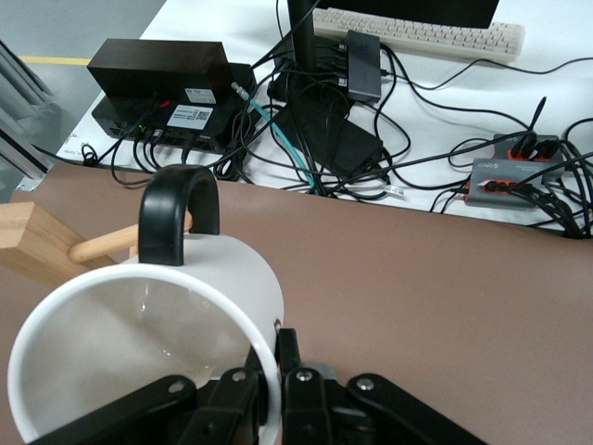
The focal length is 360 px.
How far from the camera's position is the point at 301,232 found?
535 millimetres

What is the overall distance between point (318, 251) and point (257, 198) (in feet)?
0.45

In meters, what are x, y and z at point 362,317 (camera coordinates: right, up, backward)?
(0.081, -0.117, -0.462)

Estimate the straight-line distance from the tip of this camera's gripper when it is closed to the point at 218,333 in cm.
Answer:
5.2

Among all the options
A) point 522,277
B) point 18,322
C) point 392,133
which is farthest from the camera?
point 392,133

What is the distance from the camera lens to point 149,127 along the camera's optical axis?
25.15 inches

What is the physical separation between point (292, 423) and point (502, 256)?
48.2cm

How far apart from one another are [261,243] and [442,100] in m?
0.42

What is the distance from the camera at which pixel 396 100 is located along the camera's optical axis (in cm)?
66.8

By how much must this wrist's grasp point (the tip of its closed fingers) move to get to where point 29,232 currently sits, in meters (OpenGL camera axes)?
(-0.116, 0.060, -0.002)

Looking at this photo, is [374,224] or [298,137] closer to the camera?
[374,224]

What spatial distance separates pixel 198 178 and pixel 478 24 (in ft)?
1.89

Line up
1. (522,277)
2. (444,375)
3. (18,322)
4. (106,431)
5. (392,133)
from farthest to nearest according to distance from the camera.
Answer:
(392,133)
(18,322)
(522,277)
(444,375)
(106,431)

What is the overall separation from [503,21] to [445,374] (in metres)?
0.73

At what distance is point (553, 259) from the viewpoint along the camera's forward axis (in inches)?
18.64

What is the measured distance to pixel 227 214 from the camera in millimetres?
564

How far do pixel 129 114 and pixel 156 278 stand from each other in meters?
0.64

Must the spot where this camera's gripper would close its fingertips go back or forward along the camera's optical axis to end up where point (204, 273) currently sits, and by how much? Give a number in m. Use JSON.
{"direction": "back", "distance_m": 0.035}

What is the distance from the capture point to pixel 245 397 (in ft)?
0.36

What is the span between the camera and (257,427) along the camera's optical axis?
11.9cm

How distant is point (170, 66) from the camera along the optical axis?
592 millimetres

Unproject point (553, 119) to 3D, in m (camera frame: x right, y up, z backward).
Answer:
(0.432, 0.182, -0.605)

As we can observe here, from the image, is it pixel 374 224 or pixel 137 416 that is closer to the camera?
pixel 137 416

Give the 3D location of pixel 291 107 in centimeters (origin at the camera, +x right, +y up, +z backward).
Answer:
(-1.4, 20.4, -61.3)

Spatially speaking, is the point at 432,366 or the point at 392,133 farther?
the point at 392,133

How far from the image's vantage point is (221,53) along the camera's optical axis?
61.3cm

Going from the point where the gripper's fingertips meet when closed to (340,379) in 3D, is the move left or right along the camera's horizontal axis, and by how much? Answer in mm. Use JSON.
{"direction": "right", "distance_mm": 59}
